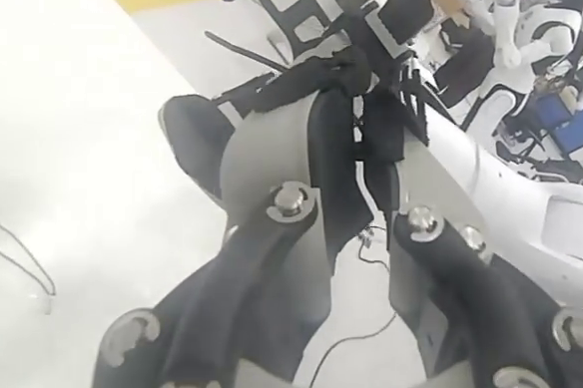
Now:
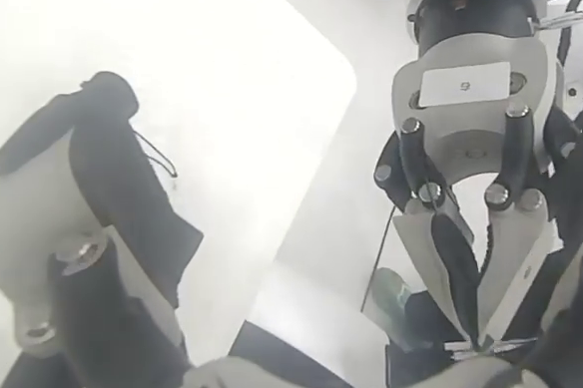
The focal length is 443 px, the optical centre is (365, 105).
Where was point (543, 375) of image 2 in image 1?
on the gripper
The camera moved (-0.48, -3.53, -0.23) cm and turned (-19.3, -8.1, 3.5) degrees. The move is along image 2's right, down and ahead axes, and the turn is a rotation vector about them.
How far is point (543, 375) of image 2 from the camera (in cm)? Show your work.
Same point in image 1: it moves with the camera, so can't triangulate
Depth by eye ≈ 6.5 cm
